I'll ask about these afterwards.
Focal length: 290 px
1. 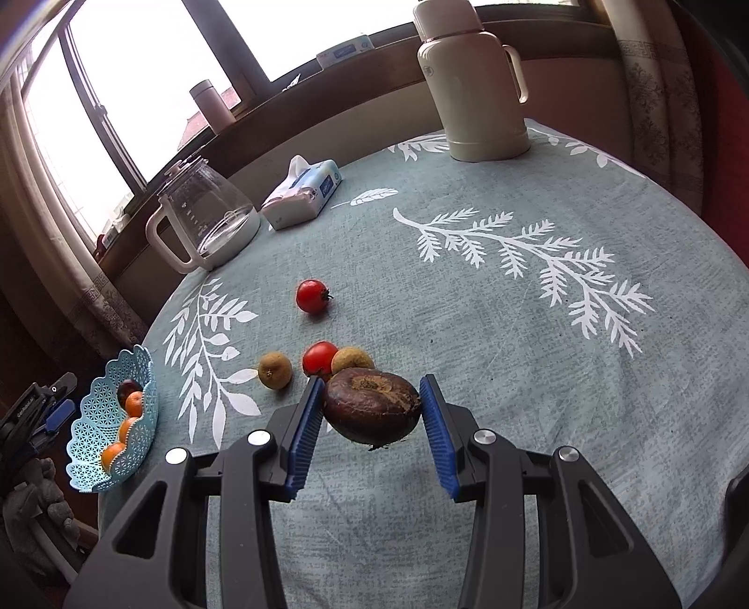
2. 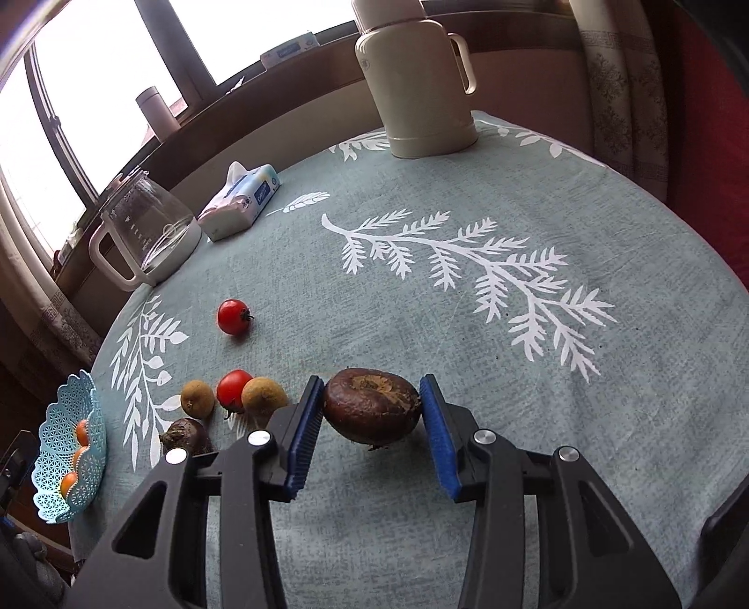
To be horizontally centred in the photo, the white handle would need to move right.
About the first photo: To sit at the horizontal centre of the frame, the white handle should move left.
